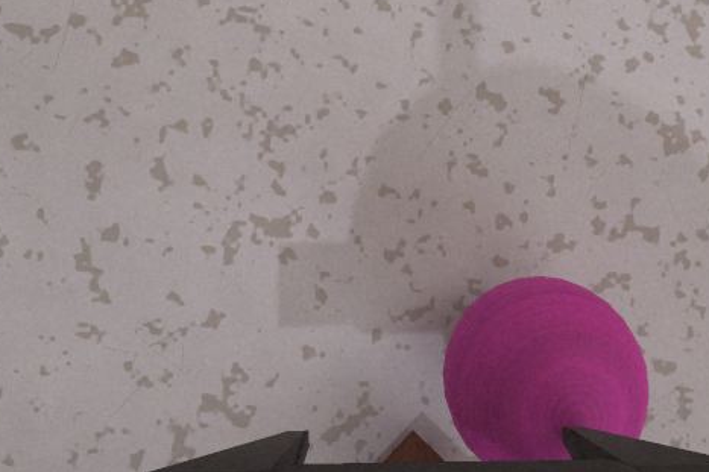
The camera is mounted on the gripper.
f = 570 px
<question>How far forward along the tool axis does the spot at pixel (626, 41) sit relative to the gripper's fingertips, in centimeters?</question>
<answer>About 7.3 cm</answer>
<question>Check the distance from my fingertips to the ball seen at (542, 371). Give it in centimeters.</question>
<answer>About 3.5 cm</answer>
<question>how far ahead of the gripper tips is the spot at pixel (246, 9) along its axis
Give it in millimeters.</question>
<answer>About 65 mm</answer>
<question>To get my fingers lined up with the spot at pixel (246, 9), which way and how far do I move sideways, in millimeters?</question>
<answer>Left: 69 mm</answer>
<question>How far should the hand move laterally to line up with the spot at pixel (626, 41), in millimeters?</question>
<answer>Right: 82 mm</answer>
